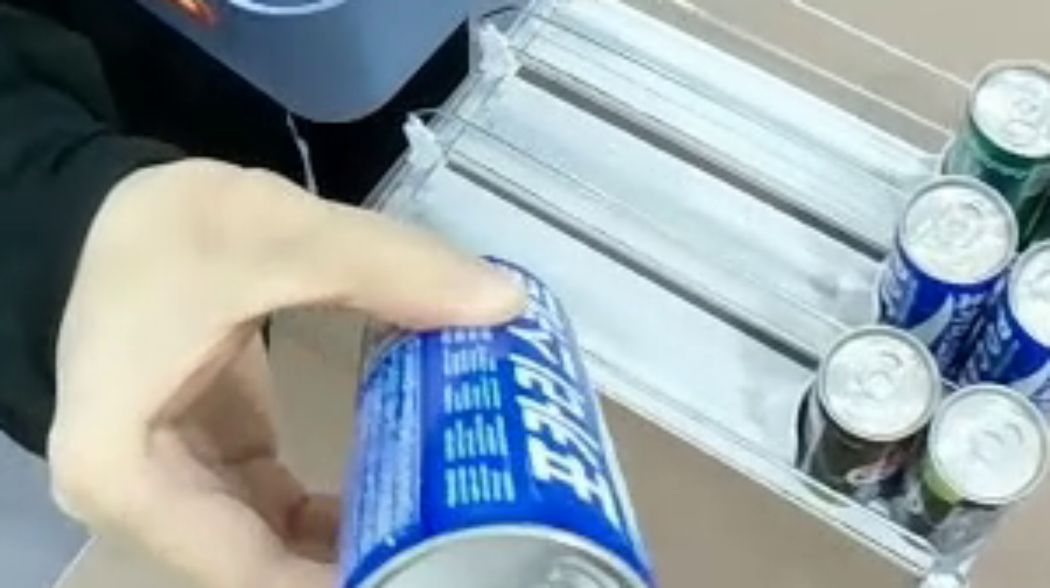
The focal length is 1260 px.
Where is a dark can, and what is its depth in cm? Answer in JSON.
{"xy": [880, 386], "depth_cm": 51.3}
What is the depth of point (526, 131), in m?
0.725
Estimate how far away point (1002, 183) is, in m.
0.550
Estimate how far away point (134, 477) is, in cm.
27.4
